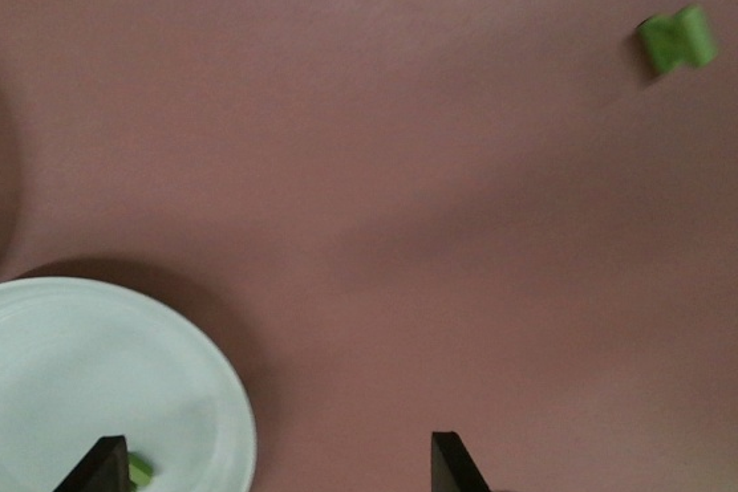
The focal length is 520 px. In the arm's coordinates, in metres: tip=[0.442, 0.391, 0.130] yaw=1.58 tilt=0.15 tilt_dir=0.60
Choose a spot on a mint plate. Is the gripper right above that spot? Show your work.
Mint plate: at (49, 373)
Going straight down, the gripper lands at: (274, 302)
Error right in the picture ≈ -0.126 m
Error up in the picture ≈ -0.034 m
Picture right, in the arm's axes = (cos(yaw), sin(yaw)) = (cos(1.58), sin(1.58)) = (-0.009, 1.000)
Picture up, in the arm's axes = (-sin(yaw), cos(yaw)) = (-1.000, -0.009)
Move = error right × picture right + error up × picture up = -0.126 × (-0.009, 1.000) + (-0.034) × (-1.000, -0.009) = (0.035, -0.126) m
Target = tip + move = (0.442, 0.391) + (0.035, -0.126) = (0.477, 0.265) m
Length of the move = √(0.035² + (-0.126)²) = 0.131 m
Lined up (within 0.02 m)? 0.131 ≥ 0.02, so no
